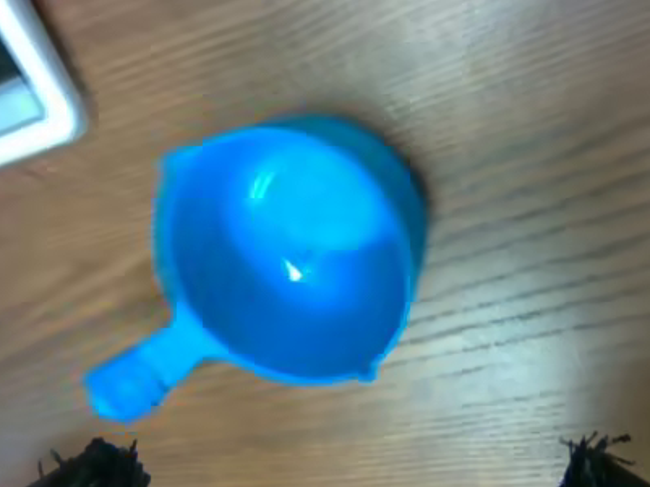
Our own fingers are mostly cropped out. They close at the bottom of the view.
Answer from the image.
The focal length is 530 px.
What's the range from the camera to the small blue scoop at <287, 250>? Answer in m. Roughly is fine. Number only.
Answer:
0.21
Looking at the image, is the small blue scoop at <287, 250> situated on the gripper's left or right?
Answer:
left
